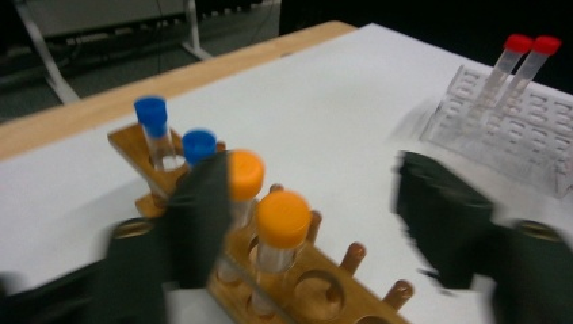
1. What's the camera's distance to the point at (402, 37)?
62.4 cm
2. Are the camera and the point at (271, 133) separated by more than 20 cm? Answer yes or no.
yes
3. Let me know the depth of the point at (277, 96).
40.9 cm
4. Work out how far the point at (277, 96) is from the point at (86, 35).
201.3 cm
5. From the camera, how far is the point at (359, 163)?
32.5 cm
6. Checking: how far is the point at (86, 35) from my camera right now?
183.2 cm
